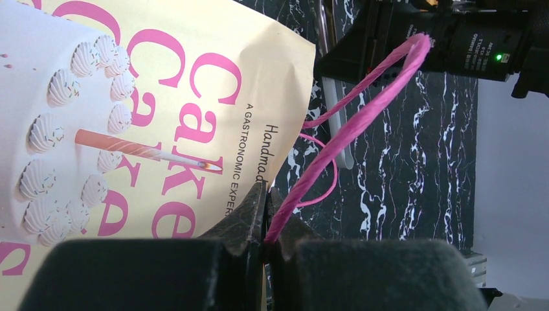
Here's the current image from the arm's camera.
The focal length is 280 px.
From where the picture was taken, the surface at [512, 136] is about 62.3 centimeters away.
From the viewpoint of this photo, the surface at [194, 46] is 16.6 centimeters away.
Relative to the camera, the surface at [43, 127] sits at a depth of 13.4 centimeters.
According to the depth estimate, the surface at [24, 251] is 13.3 centimeters from the camera.
